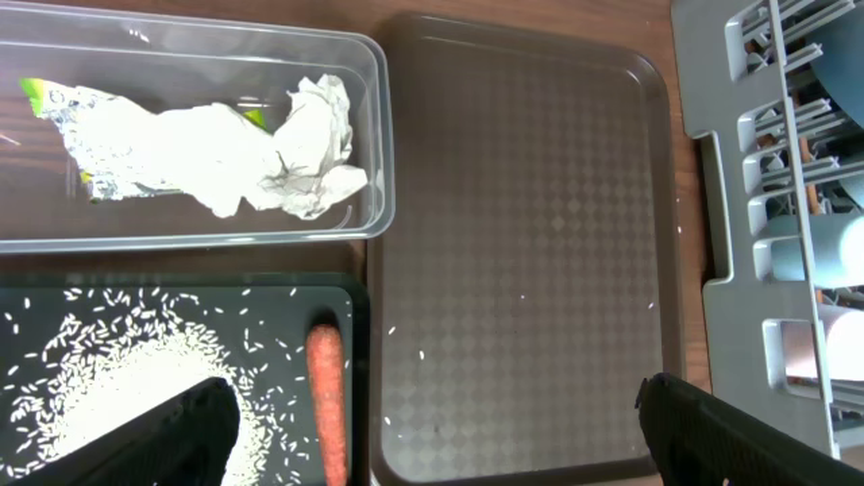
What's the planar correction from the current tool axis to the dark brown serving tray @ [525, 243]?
Right by 3.3 inches; down by 4.1 inches.

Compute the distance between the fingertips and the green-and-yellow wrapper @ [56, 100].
12.4 inches.

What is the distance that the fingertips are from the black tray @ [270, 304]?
10.7 inches.

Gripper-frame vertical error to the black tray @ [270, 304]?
Down by 4.7 inches.

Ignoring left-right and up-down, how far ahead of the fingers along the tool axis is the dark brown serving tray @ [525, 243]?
11.5 inches.

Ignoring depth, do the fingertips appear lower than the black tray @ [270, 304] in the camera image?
Yes.

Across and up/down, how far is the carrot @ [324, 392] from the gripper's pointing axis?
Left by 3.1 inches; down by 6.6 inches.

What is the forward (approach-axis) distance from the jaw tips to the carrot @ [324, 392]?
6.6 inches.

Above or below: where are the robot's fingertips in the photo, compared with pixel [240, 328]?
Below.

